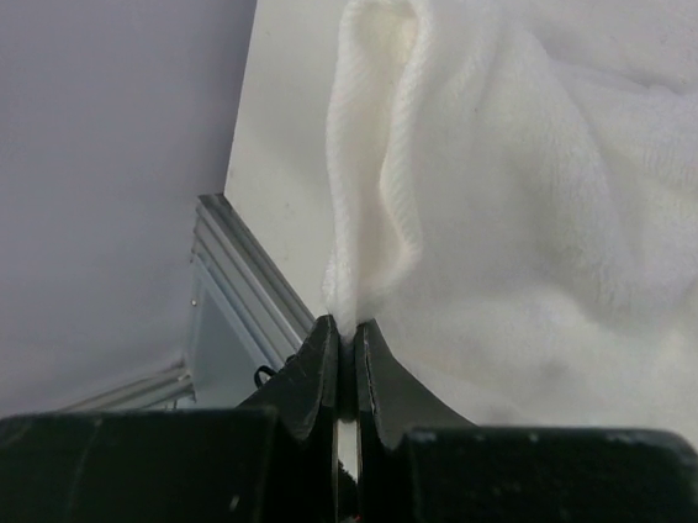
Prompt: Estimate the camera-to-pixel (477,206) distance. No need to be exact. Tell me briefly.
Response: I'd estimate 17 cm.

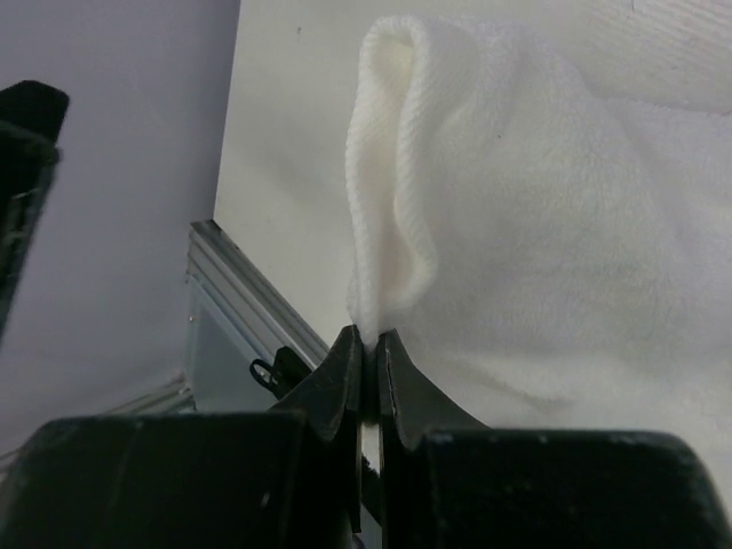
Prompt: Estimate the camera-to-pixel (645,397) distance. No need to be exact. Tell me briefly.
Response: I'd estimate 20 cm.

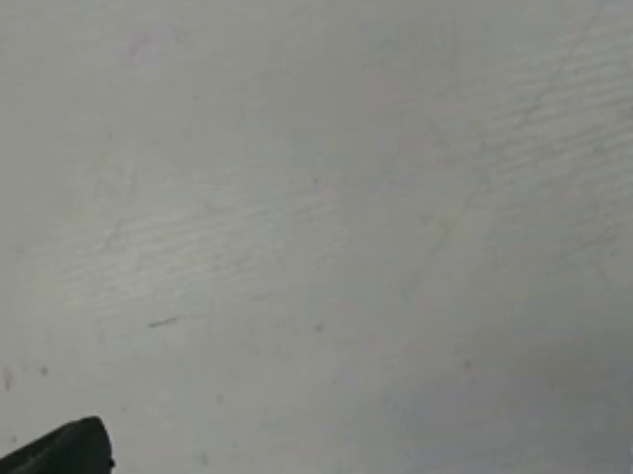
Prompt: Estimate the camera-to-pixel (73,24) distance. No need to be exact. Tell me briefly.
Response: I'd estimate 29 cm.

